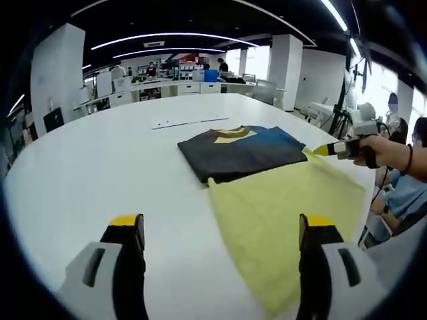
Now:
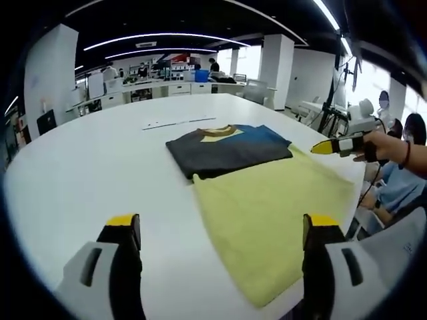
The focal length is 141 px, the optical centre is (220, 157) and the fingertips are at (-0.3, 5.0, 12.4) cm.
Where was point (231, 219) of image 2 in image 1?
[248, 225]
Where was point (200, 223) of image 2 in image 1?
[214, 226]
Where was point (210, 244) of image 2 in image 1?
[224, 248]
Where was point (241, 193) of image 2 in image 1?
[257, 198]
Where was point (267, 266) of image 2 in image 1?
[284, 274]
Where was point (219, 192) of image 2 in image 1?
[235, 196]
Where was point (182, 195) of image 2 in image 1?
[194, 198]
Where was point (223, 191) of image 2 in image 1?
[239, 195]
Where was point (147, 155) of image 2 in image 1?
[157, 155]
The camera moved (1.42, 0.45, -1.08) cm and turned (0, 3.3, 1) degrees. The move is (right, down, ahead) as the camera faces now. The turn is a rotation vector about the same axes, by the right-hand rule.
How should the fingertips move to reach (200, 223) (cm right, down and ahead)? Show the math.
Same point in image 1: (214, 226)
Lens distortion: small
Without the rotation = (214, 226) rotated by (0, -3.3, -1) degrees = (207, 226)
Parallax in x = 207 - 200 = 7 px, too small to triangulate
Depth ≈ 18.5 cm
Right of the camera ≈ -2.8 cm
Down from the camera ≈ 9.4 cm
Offset = (right, down, depth) - fingertips = (-2.8, 9.4, 18.5) - (-0.3, 5.0, 12.4) = (-2.5, 4.4, 6.1) cm
Between the fingers? no
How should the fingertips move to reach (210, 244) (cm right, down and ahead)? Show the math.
Same point in image 1: (224, 248)
Lens distortion: too large to triangulate
Depth ≈ 15.8 cm
Right of the camera ≈ -1.2 cm
Down from the camera ≈ 11.3 cm
Offset = (right, down, depth) - fingertips = (-1.2, 11.3, 15.8) - (-0.3, 5.0, 12.4) = (-0.9, 6.3, 3.4) cm
Between the fingers? no
